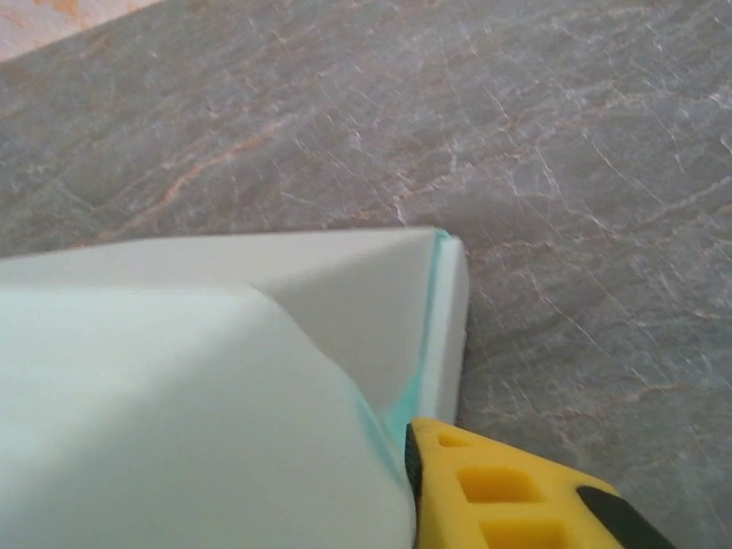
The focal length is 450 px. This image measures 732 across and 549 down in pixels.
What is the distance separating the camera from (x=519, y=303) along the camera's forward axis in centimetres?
17.6

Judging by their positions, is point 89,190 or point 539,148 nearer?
point 539,148

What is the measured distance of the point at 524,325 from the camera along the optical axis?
171 mm

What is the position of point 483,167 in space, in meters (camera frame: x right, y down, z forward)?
(0.054, -0.050, 0.215)

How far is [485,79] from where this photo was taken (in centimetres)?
24.4

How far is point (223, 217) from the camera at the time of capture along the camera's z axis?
259 millimetres

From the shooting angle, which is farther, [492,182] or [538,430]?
[492,182]

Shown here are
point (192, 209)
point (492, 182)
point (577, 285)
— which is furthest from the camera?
point (192, 209)

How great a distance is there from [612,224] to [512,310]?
5.4 centimetres

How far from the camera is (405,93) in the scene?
0.852 feet

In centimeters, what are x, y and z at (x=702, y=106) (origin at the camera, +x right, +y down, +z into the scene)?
(14.4, -7.1, 19.2)

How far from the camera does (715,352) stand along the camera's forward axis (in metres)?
0.146

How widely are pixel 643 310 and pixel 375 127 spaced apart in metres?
0.165

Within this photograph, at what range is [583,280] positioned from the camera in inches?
6.77

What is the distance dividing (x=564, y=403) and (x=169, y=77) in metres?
0.377

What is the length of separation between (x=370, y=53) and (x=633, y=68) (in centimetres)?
15.5

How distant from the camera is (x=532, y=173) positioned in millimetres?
204

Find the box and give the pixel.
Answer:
(173,379)
